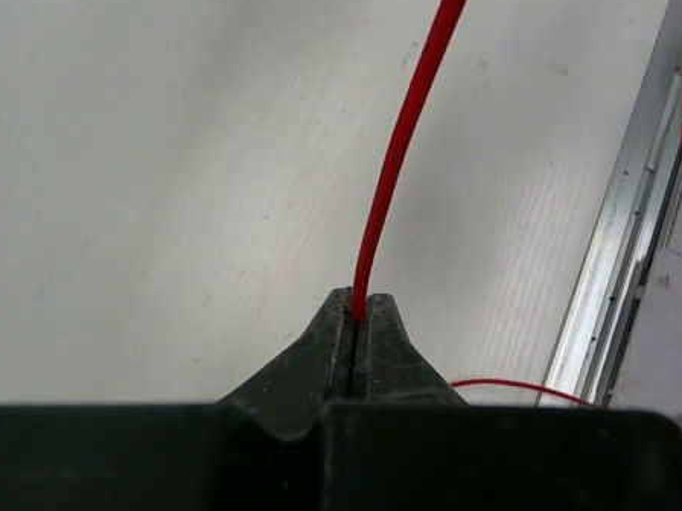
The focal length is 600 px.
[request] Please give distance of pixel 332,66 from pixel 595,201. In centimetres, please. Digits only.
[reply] 19.6
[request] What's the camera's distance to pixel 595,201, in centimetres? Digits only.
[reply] 38.0
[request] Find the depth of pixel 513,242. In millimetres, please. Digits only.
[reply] 377
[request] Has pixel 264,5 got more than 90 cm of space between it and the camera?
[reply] No.
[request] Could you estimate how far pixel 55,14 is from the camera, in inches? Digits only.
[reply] 16.0
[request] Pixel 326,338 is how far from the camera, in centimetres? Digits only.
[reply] 11.1
